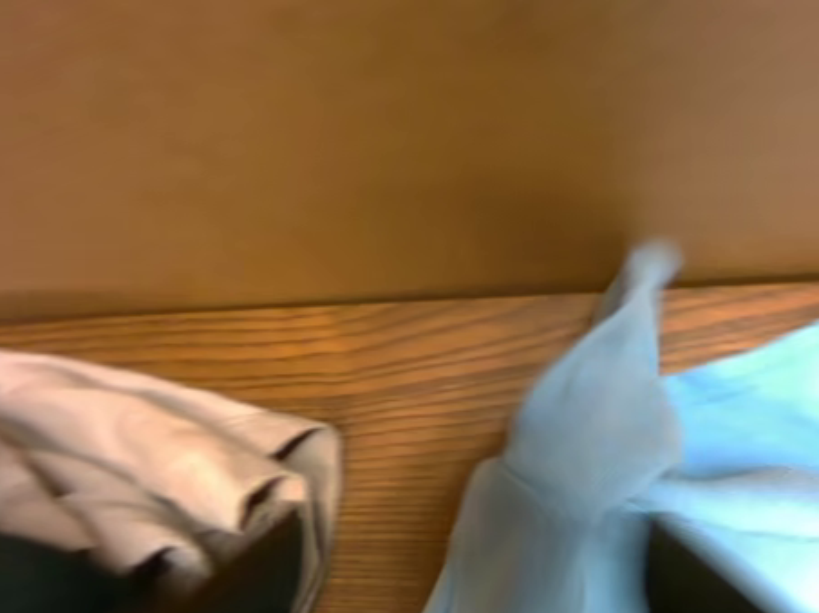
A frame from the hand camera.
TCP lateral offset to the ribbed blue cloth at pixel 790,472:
Right: 12 cm
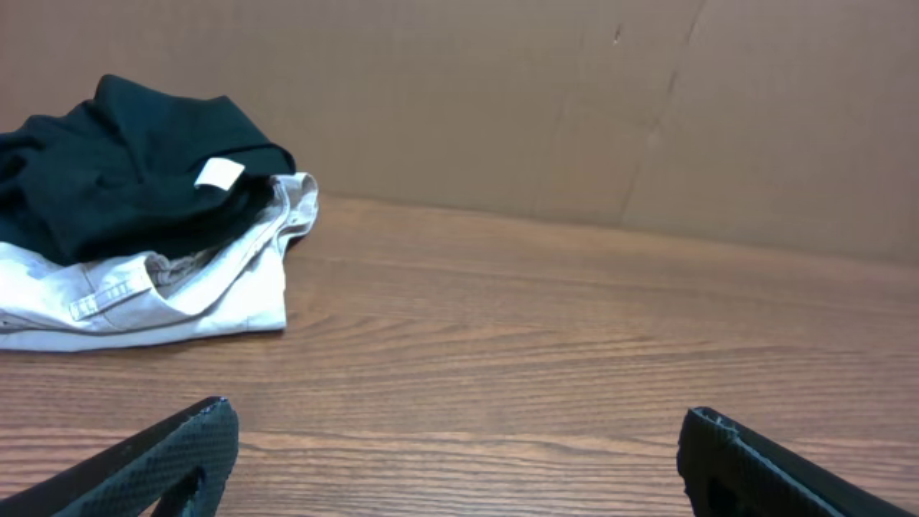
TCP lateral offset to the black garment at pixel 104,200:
Left: 22 cm
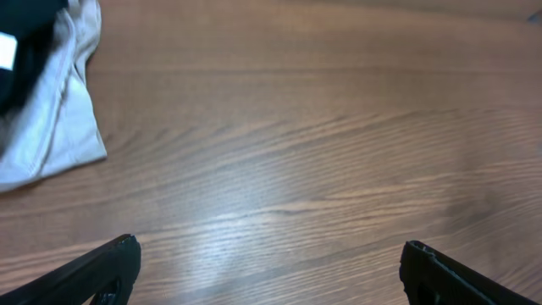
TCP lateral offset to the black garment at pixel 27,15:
Left: 22 cm
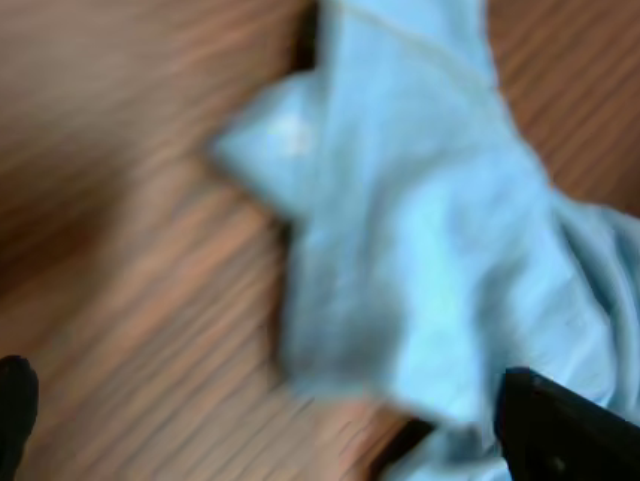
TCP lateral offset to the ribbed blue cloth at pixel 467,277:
Right: 6 cm
